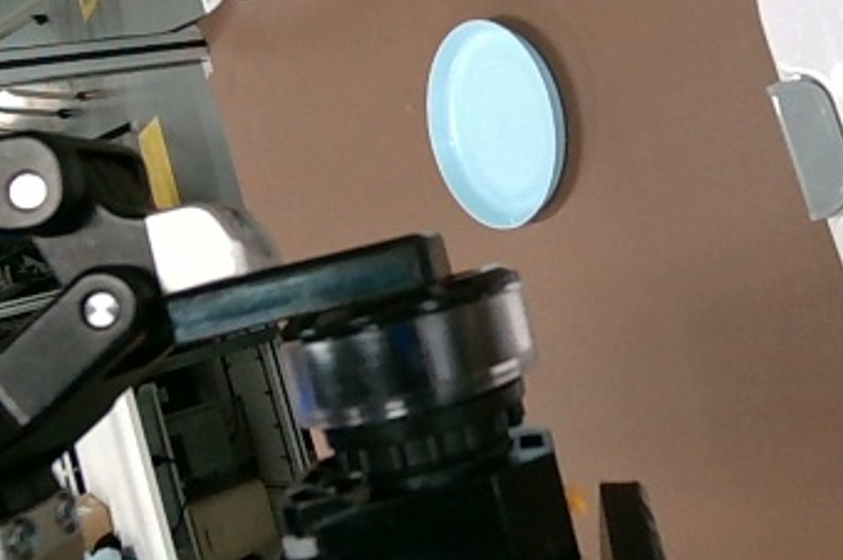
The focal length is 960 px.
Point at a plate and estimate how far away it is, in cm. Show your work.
Pixel: (497, 117)
Endpoints: (495, 23), (495, 226)
Apparent size = 226 - 23 = 203 px
Physical size ≈ 18.4 cm
Depth = focal length · physical size / apparent size = 960 · 18.4 / 203 = 87.0 cm
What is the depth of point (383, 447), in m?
0.130
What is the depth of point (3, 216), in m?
0.130
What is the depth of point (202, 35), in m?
1.339
